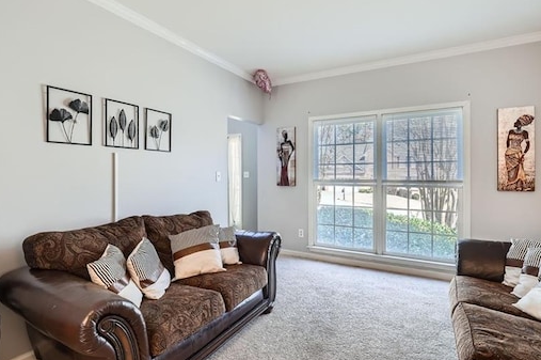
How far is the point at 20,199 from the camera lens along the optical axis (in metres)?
1.90

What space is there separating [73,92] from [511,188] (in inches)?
169

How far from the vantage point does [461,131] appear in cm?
342

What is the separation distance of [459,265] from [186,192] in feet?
8.71

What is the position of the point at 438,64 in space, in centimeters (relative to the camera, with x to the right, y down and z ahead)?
(202, -139, 347)

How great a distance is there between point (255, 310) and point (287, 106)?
9.83 ft

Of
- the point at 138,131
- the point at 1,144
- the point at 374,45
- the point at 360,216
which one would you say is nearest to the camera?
the point at 1,144

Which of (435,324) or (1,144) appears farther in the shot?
(435,324)

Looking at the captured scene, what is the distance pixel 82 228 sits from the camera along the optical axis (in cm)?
226

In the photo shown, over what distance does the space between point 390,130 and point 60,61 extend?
3548mm

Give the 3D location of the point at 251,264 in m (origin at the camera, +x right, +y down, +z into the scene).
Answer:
(-0.17, 0.75, 2.61)

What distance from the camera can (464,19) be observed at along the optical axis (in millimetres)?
2726

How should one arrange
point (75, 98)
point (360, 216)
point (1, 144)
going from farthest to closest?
point (360, 216)
point (75, 98)
point (1, 144)

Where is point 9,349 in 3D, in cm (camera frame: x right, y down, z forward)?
(-167, 108, 187)

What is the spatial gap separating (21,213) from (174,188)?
132 cm

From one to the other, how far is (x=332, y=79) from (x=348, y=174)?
1.37 metres

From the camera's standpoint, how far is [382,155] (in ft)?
12.7

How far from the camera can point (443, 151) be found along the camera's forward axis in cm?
353

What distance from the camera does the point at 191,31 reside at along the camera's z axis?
2901 millimetres

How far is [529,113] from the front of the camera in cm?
307

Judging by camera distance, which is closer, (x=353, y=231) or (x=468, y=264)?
(x=468, y=264)

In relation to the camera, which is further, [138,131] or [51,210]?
[138,131]

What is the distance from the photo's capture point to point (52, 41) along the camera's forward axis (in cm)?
204
